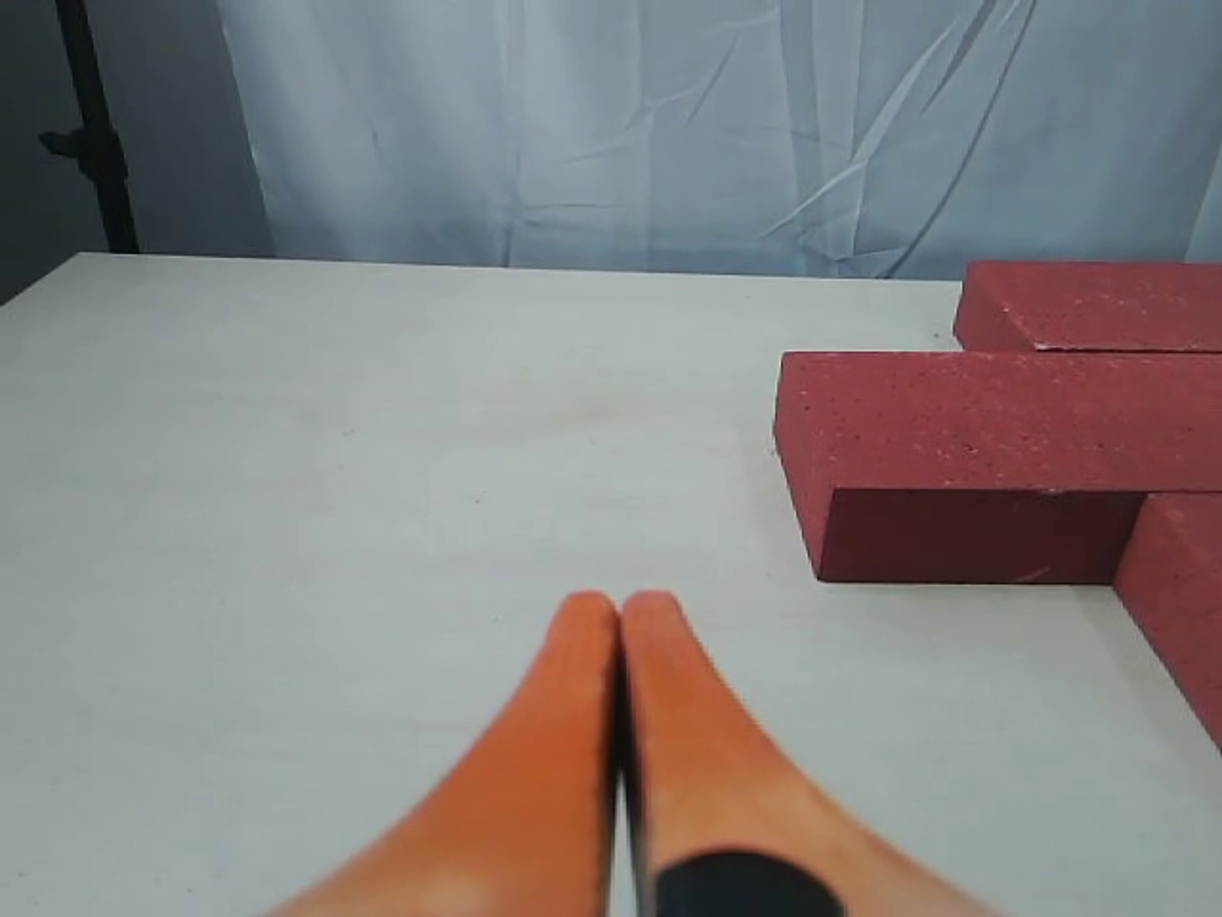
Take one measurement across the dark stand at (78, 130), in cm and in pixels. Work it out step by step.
Physical size ≈ 5.6 cm
Opposite edges: (41, 140), (111, 122)
Apparent size = √((111 − 41)² + (140 − 122)²) = 72 px
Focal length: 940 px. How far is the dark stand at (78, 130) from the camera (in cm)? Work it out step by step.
Distance = focal length × physical size ÷ apparent size = 940 × 5.6 ÷ 72 = 73.1 cm
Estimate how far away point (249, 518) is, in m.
0.43
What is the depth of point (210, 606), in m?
0.39
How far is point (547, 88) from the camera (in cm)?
68.9
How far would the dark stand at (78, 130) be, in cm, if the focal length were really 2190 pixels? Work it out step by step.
Distance = focal length × physical size ÷ apparent size = 2190 × 5.6 ÷ 72 = 170.3 cm
